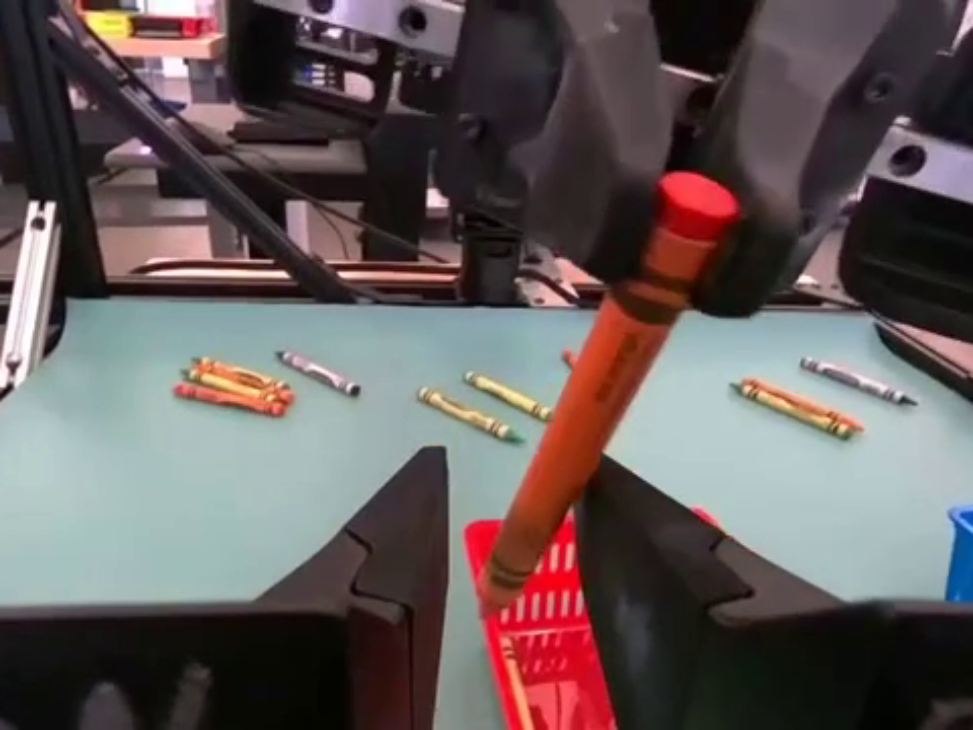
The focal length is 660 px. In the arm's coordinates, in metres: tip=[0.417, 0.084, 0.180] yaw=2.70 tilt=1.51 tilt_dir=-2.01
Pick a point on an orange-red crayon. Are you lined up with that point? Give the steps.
Orange-red crayon: at (592, 386)
Going straight down, the gripper lands: below the image
Offset right in the image: about 0.007 m
Offset up in the image: about -0.018 m (measured parallel to the ground, though from here the point appears above the landing spot)
Image right, in the arm's axes = (cos(yaw), sin(yaw)) = (cos(2.70), sin(2.70)) = (-0.904, 0.427)
Image up, in the arm's axes = (-sin(yaw), cos(yaw)) = (-0.427, -0.904)
Move = offset right * image right + offset up * image up = 0.007 * (-0.904, 0.427) + (-0.018) * (-0.427, -0.904) = (0.001, 0.019) m
New position = tip + move = (0.417, 0.084) + (0.001, 0.019) = (0.418, 0.103) m
Distance to move = sqrt(0.001^2 + 0.019^2) = 0.019 m
Lined up (within 0.02 m)? 0.019 < 0.02, so yes
